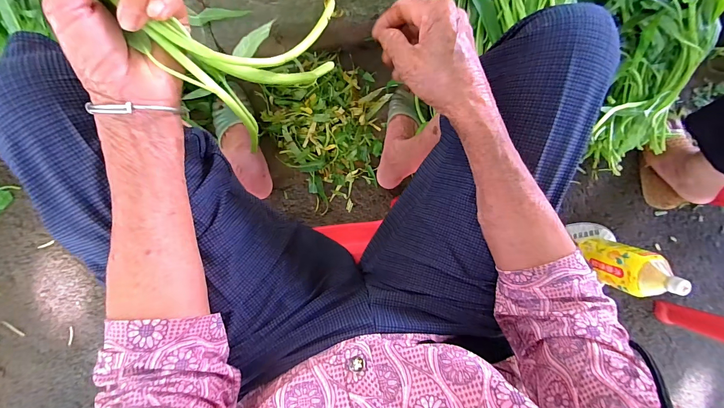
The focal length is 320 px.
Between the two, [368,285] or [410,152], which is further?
[410,152]

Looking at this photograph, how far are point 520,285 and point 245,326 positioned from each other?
0.870 ft

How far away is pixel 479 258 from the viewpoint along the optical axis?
1.090 ft

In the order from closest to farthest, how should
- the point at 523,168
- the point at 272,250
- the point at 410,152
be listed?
the point at 523,168 < the point at 272,250 < the point at 410,152

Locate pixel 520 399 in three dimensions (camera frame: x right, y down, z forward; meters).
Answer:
(0.104, 0.128, 0.211)

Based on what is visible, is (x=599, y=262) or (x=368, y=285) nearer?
(x=368, y=285)

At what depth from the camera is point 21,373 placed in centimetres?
70.8

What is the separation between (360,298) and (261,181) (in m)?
0.392

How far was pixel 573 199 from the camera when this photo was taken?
2.638 ft

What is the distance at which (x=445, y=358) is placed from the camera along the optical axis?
24.7cm

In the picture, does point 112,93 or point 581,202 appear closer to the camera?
point 112,93

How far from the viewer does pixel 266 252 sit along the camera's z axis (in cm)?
33.8

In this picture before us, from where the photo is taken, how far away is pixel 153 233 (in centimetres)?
24.2

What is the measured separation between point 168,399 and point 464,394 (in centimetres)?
21.4

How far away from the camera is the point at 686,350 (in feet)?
2.962

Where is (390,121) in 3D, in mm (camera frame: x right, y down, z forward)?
(60, -174, 681)

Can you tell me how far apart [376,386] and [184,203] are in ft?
0.694

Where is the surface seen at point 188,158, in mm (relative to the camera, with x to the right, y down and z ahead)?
(-169, -44, 315)

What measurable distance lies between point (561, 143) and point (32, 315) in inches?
40.21

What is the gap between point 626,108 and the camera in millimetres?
647

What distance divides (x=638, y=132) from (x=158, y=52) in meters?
0.812

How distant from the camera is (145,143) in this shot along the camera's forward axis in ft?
0.776

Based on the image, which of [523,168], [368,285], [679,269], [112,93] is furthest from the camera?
[679,269]
